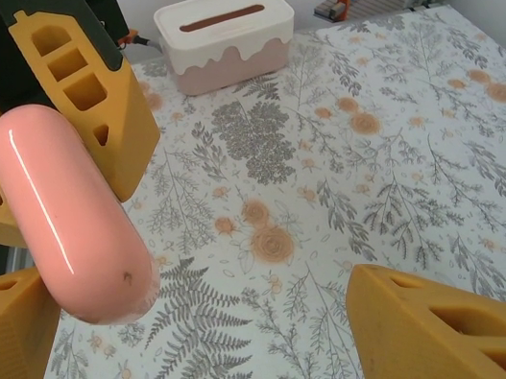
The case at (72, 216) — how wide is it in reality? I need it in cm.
2.1 cm, roughly.
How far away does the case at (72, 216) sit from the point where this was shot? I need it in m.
That's 0.080 m.
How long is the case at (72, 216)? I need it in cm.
Roughly 5.9 cm.
